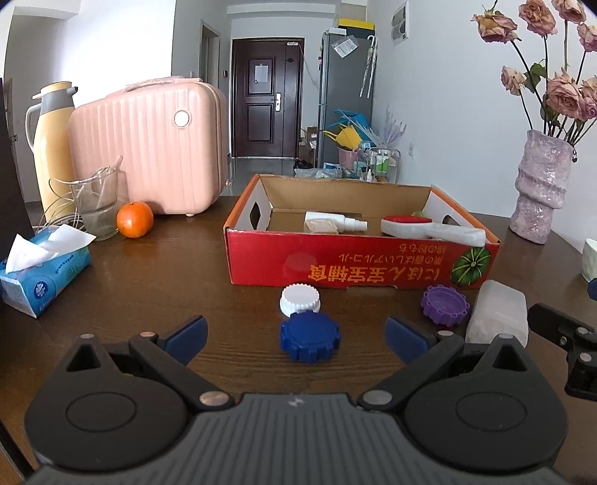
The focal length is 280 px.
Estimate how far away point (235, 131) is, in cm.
435.3
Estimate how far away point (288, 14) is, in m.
3.251
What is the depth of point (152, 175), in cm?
41.6
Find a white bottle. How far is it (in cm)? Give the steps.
Position in the image: (345, 223)
Opposite edges: (305, 214), (365, 230)
Apparent size = sqrt((365 - 305)^2 + (230 - 214)^2) = 62 px
True size: about 9.7 cm
Distance = focal length * true size / apparent size = 280 * 9.7 / 62 = 43.8 cm
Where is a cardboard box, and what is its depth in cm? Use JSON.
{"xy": [268, 248], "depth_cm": 28.1}
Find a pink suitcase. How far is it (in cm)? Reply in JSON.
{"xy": [166, 127], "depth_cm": 38.0}
